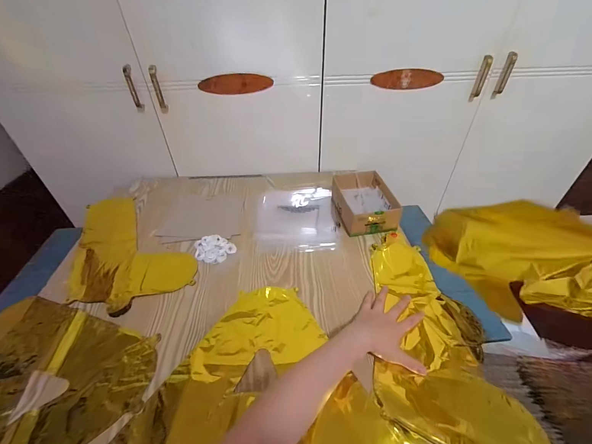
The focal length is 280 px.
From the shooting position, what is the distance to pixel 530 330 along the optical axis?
88.9 cm

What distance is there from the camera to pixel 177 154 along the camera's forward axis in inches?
33.97

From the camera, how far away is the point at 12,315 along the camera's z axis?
0.517 metres

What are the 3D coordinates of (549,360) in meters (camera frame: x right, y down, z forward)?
(0.603, 0.330, 0.656)

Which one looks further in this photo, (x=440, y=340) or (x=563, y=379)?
(x=563, y=379)

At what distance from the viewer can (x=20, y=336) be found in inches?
19.69

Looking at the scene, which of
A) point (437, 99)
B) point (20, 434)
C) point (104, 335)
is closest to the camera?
point (20, 434)

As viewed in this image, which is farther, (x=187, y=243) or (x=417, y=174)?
(x=417, y=174)

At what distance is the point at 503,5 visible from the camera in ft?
2.207

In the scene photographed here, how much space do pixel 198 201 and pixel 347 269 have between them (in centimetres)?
46.8

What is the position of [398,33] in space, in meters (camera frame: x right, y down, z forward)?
(0.283, -0.519, 0.759)

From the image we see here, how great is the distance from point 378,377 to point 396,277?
212mm

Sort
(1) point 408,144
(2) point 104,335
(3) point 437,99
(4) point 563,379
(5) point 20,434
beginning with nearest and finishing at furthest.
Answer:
(5) point 20,434, (2) point 104,335, (4) point 563,379, (3) point 437,99, (1) point 408,144

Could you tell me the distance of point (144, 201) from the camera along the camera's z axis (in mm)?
790

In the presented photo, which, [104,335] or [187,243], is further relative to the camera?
[187,243]

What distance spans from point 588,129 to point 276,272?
1.091 m

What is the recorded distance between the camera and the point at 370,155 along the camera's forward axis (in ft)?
3.103

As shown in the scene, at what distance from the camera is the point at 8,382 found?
43.4cm

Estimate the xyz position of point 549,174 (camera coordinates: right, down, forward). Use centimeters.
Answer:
(89.6, -16.9, 97.6)

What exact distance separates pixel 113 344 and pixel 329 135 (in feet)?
2.467

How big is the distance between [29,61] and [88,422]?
32.77 inches

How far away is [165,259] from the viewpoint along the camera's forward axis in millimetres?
639

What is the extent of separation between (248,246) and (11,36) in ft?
2.483
